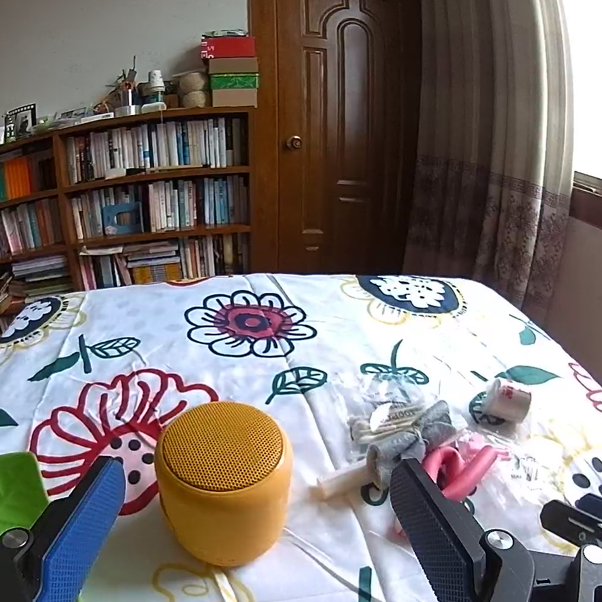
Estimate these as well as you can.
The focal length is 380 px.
Checking: how far is the yellow speaker from my camera right now? Reply in plain English.
Answer:
I'd estimate 17.4 centimeters.
9 centimeters: is the yellow speaker wider than that? Return a boolean.
Answer:
false
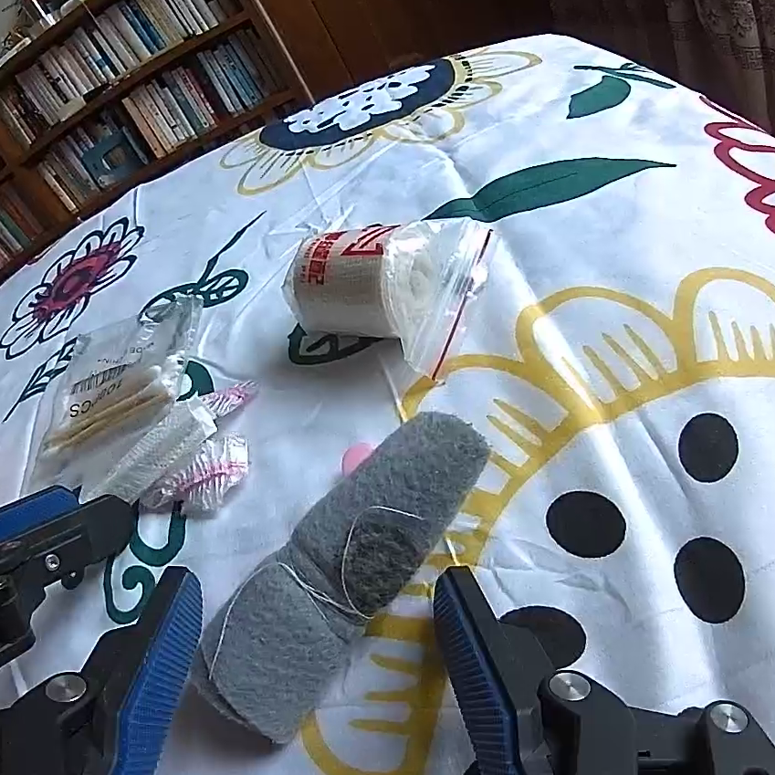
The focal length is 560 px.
Checking: how far is the grey sock from my camera right now? Reply in plain English.
Answer:
I'd estimate 12.3 centimeters.
